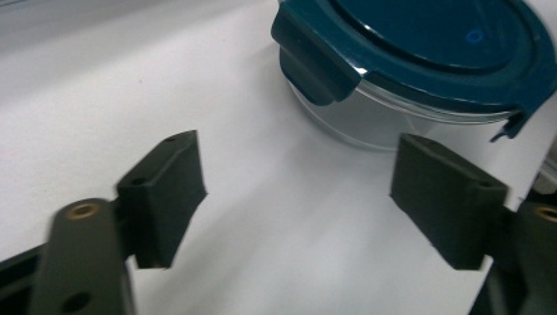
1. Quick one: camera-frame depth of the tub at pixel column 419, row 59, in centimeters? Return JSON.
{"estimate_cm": 11.9}
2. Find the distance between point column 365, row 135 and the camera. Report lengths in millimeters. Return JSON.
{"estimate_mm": 179}
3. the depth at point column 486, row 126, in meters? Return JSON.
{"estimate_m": 0.214}
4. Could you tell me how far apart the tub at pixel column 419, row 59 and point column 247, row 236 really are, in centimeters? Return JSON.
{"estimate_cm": 11.0}
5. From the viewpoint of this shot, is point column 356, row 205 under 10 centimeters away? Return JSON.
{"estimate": false}
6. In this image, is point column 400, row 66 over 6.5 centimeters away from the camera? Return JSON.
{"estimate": true}
